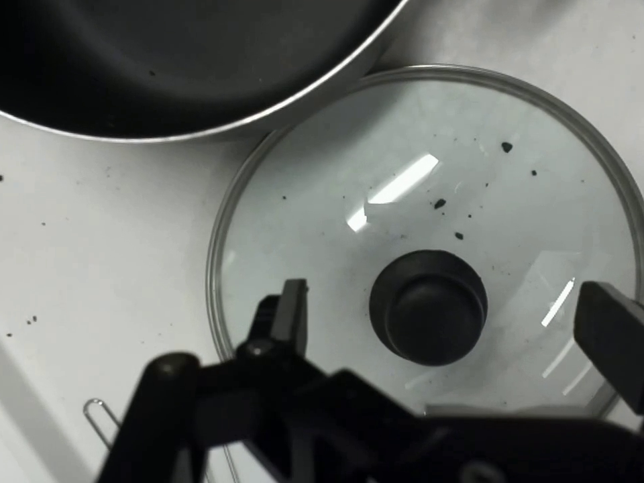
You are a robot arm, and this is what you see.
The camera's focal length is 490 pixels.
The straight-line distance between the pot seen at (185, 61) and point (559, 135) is 8.6 inches.
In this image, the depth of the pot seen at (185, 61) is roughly 11.4 inches.
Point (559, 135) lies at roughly 10.6 inches from the camera.
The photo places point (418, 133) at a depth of 11.0 inches.
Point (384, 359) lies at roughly 12.0 inches from the camera.
